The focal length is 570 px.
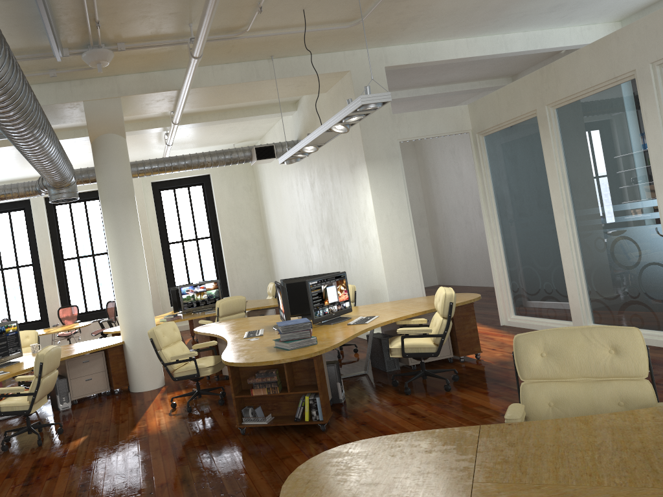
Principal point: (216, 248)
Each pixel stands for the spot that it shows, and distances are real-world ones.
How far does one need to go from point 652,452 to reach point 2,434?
21.7 feet

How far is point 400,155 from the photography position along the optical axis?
8.59 meters

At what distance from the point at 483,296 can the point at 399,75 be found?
17.0 ft

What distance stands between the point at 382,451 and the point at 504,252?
7.08 m

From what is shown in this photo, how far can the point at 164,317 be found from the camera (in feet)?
33.7

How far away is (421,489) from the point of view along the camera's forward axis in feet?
6.89

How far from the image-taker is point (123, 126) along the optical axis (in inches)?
322

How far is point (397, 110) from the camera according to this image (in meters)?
13.3

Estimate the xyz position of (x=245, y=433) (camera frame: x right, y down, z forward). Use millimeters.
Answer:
(269, 1763, 5475)

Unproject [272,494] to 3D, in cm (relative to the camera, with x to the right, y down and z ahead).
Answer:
(39, 173, 403)

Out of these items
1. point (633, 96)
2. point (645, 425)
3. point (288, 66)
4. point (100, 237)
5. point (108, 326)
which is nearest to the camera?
point (645, 425)

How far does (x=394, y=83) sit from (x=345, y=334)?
22.3 feet

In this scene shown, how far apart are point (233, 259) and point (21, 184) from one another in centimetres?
604

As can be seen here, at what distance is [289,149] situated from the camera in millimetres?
7605

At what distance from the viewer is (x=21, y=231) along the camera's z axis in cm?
2028

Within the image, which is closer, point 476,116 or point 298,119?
point 476,116

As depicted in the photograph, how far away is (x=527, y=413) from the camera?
122 inches

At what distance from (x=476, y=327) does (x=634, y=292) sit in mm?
1714

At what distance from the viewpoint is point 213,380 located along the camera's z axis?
26.6 feet

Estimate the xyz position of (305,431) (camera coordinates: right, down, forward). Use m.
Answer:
(0.82, 1.68, 5.25)

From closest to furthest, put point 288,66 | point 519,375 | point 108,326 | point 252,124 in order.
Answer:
point 519,375 → point 288,66 → point 252,124 → point 108,326

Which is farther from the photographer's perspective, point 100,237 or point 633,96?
point 100,237

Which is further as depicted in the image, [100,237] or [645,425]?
[100,237]
